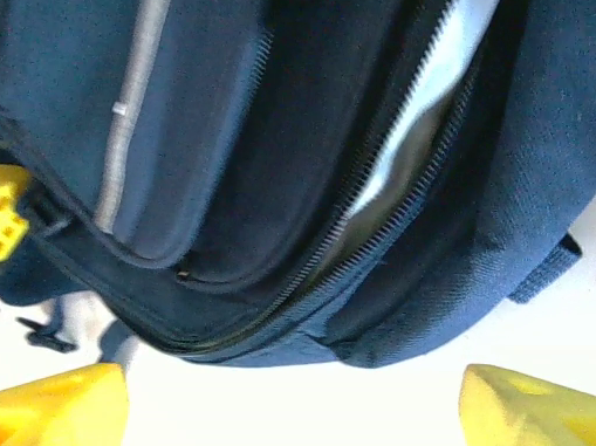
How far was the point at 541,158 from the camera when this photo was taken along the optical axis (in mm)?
106

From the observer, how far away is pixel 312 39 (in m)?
0.125

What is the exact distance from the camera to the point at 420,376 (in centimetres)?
19.4

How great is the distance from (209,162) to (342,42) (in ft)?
0.181

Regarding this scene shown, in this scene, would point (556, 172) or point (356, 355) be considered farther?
point (356, 355)

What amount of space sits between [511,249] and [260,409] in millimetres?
185

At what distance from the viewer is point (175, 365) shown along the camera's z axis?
0.961 feet

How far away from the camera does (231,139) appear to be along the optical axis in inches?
5.70

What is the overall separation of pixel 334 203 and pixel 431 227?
2.9 cm

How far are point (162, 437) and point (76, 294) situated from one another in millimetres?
130

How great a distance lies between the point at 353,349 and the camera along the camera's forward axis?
0.142 meters

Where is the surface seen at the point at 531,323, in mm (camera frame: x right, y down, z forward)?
(84, 36, 166)

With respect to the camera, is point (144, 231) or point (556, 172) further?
point (144, 231)

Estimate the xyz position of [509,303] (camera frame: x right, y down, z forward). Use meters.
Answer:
(0.077, 0.030, 0.169)

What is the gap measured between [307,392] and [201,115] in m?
0.151

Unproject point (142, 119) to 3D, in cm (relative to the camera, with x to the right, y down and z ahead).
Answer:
(-5.8, -3.8, 17.0)

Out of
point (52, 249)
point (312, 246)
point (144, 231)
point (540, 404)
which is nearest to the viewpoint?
point (540, 404)

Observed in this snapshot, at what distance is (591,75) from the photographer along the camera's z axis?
0.337ft

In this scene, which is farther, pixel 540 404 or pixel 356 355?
pixel 356 355

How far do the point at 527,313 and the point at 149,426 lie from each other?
26.8 centimetres

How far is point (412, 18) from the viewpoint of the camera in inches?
4.24

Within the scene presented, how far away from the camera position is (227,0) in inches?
5.12

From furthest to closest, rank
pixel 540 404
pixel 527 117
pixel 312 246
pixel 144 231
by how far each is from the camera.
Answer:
pixel 144 231 → pixel 312 246 → pixel 527 117 → pixel 540 404
